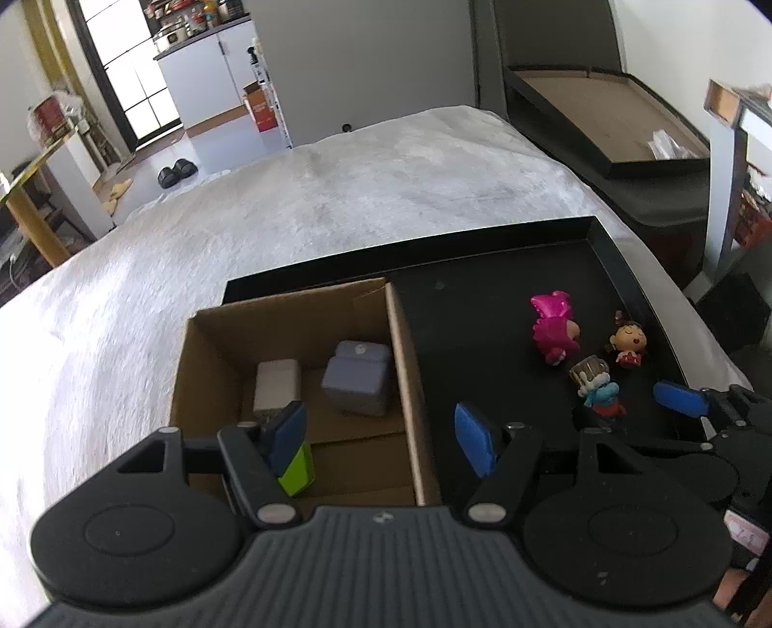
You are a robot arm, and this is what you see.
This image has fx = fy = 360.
If the goal is to get the open lid farther from the photo's vertical midline, should I tap its right or left side?

left

Considering only the open lid and the grey-blue cube at (357,376), is the open lid in the background or the foreground?

the background

Someone sharing the camera's viewpoint is told to glance toward the open lid. With 12 o'clock straight ahead, should they glance nearer 9 o'clock or 3 o'clock?

3 o'clock

If the screen darkens row by row starting at the bottom, which of the open lid or the grey-blue cube at (357,376) goes dark first?

the grey-blue cube

